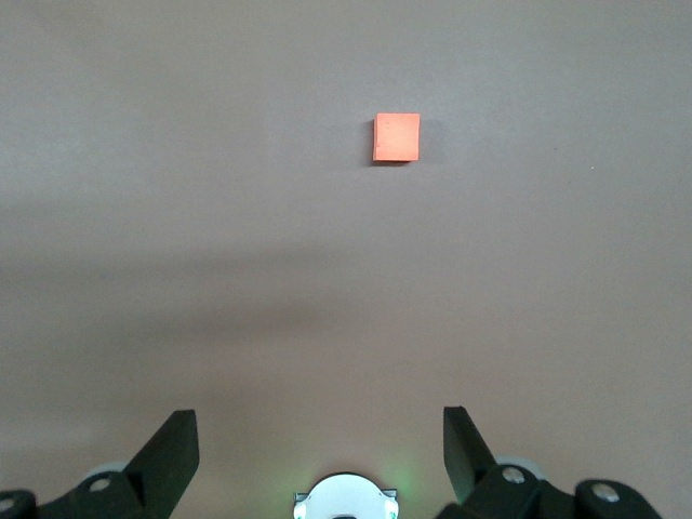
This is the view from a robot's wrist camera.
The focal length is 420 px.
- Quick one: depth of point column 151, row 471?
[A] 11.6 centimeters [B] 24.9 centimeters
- A
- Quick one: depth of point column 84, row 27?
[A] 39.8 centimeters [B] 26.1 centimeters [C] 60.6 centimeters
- C
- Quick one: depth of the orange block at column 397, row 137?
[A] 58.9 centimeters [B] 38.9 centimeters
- A
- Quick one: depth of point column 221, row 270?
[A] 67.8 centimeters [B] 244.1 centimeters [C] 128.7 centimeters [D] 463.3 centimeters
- A
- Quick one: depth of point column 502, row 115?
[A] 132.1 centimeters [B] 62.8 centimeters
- B
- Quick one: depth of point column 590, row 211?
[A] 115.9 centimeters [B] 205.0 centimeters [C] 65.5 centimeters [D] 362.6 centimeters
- C
